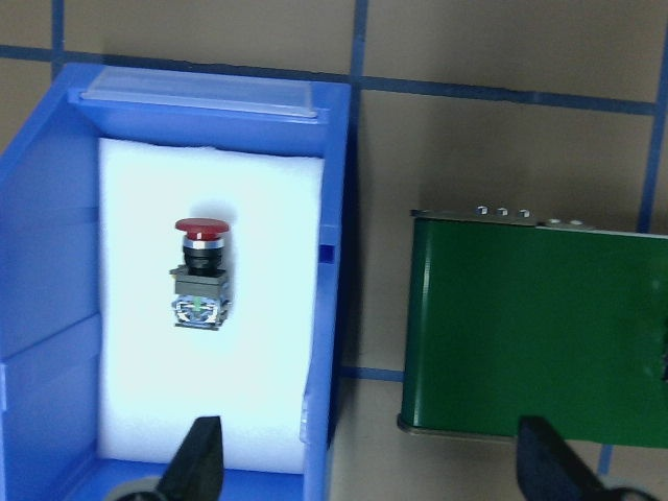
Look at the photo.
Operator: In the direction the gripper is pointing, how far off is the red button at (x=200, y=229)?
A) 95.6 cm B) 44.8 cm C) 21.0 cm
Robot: C)
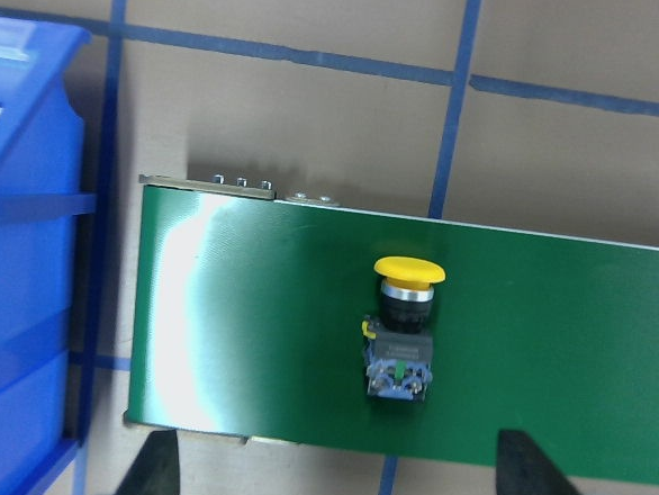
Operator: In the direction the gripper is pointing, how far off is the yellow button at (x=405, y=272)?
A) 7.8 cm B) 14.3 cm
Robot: B)
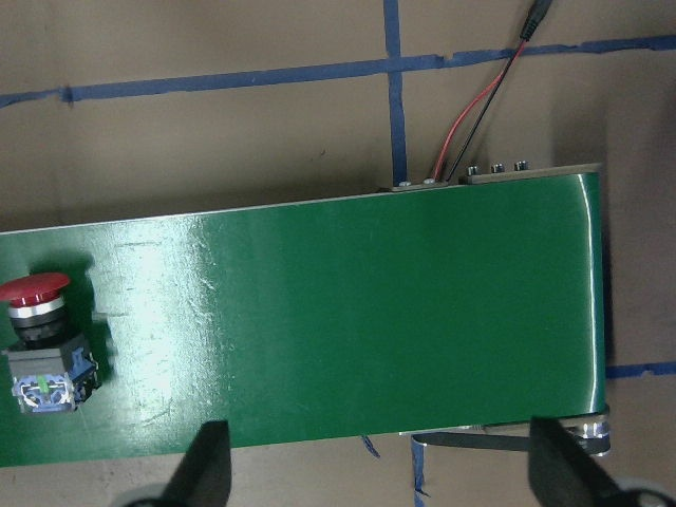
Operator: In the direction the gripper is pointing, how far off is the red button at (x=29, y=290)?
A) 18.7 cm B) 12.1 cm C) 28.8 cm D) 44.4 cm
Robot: B)
